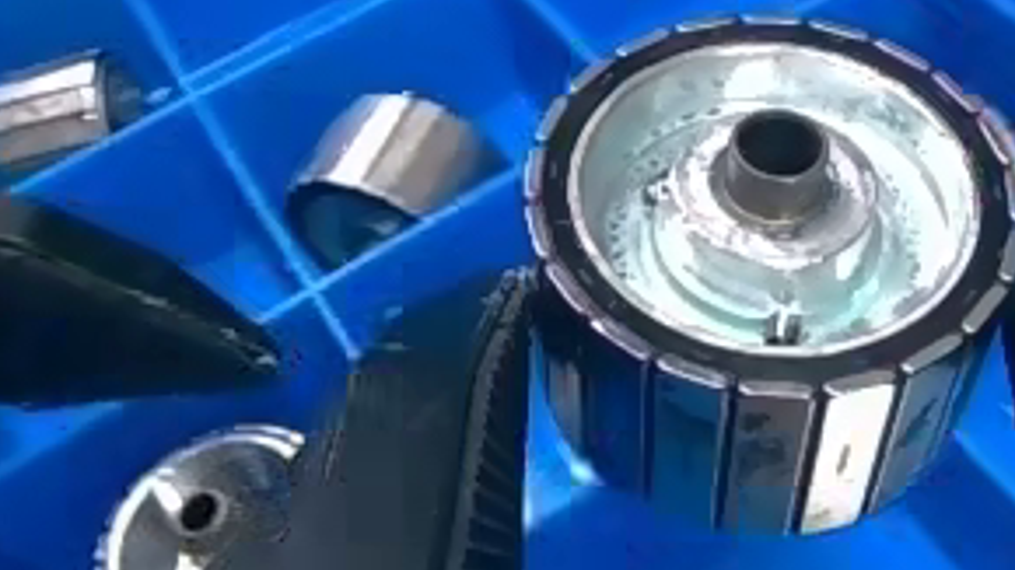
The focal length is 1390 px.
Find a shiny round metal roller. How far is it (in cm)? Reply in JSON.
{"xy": [771, 204], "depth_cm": 10.0}
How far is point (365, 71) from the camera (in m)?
0.221
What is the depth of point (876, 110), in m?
0.110
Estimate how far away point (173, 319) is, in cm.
14.7
